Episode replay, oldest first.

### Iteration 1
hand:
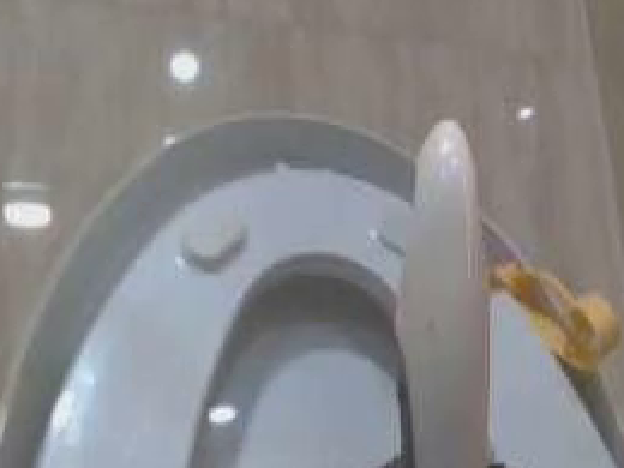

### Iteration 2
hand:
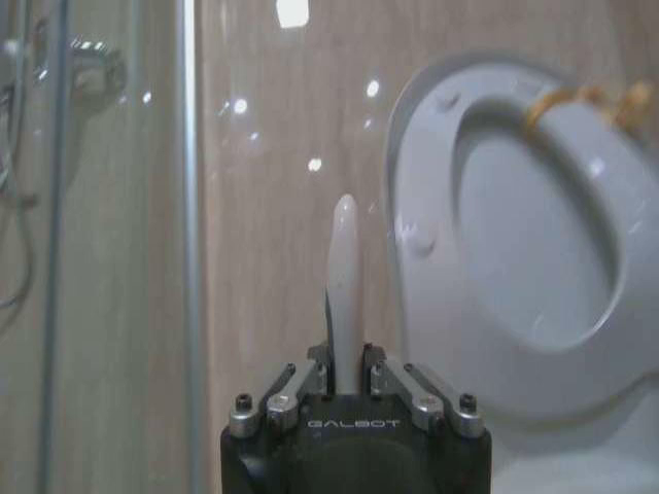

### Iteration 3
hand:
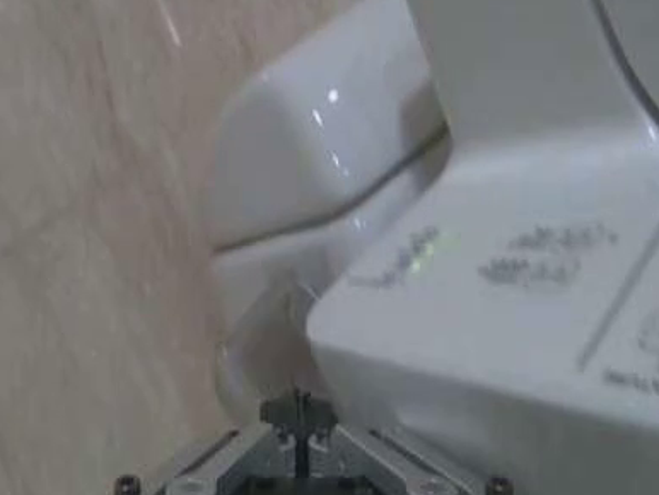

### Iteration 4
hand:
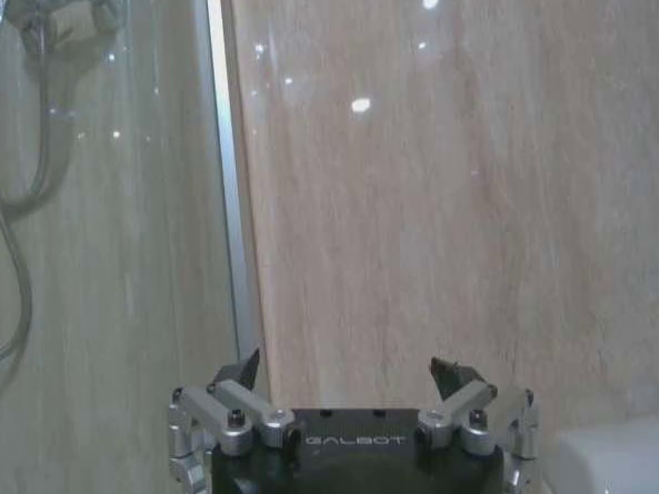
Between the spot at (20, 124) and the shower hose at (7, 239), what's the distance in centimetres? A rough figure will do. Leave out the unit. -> 16
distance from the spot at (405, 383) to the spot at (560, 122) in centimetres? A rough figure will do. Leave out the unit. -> 36
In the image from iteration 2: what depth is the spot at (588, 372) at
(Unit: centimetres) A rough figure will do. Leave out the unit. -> 37
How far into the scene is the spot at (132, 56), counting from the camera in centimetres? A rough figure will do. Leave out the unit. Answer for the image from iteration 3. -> 52
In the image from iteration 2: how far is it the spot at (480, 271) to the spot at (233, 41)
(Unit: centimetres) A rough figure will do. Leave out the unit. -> 78
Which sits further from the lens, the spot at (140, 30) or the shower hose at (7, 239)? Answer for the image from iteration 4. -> shower hose at (7, 239)
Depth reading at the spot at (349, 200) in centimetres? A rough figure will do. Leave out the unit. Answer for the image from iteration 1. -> 55
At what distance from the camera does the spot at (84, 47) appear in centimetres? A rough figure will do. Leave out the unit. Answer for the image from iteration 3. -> 50
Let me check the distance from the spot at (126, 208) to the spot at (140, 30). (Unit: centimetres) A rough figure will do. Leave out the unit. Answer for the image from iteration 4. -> 27
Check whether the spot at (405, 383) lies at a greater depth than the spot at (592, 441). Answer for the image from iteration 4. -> yes
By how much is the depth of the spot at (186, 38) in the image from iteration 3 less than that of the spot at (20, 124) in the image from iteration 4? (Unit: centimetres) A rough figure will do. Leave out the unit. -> 12
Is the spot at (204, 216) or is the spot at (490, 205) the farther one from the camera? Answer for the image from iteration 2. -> spot at (204, 216)
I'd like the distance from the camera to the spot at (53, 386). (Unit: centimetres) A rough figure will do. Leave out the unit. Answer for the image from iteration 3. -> 52
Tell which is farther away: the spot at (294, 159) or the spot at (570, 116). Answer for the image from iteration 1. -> spot at (570, 116)
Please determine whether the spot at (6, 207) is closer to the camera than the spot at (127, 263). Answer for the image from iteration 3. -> yes
